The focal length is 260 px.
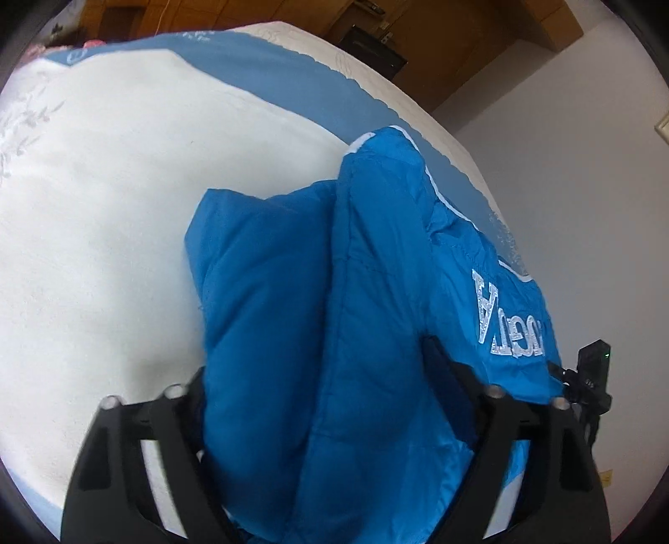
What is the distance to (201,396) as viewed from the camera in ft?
0.225

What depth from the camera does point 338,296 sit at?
104 mm

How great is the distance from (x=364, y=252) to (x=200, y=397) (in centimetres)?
9.3

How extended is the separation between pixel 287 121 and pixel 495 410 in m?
0.252

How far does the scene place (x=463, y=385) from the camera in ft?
0.248

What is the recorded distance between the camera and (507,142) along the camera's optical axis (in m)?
1.286

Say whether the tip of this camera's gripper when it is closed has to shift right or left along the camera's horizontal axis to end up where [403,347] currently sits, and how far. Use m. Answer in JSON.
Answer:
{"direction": "right", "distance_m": 0.030}

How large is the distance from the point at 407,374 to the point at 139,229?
140 millimetres

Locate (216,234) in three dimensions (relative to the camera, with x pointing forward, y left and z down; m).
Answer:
(0.098, 0.049, -0.017)

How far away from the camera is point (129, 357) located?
0.241 ft

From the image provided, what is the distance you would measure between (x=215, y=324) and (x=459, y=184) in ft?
1.806

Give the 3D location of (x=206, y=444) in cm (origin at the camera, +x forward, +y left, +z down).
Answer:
(6.1, 4.1, 5.4)

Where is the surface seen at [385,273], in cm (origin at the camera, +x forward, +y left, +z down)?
(12.1, -2.4, -0.1)

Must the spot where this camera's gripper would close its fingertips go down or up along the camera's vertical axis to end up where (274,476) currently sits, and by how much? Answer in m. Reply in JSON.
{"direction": "down", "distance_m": 0.028}

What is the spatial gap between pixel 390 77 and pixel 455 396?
1.827m

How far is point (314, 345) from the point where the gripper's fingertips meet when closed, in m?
0.039

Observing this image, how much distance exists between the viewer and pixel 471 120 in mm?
1641

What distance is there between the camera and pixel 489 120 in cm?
145.5

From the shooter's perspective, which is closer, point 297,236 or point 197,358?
point 197,358

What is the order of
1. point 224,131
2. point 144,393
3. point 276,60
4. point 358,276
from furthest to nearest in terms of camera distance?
point 276,60, point 224,131, point 358,276, point 144,393

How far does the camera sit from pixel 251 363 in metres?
0.078

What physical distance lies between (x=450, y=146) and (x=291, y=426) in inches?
33.78

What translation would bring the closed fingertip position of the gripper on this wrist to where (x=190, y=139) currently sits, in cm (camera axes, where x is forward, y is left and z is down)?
(0.3, 9.6, -12.5)

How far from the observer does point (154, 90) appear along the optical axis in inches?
4.89

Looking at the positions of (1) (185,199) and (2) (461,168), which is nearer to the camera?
(1) (185,199)

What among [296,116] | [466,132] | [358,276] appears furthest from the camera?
[466,132]

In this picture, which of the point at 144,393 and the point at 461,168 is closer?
the point at 144,393
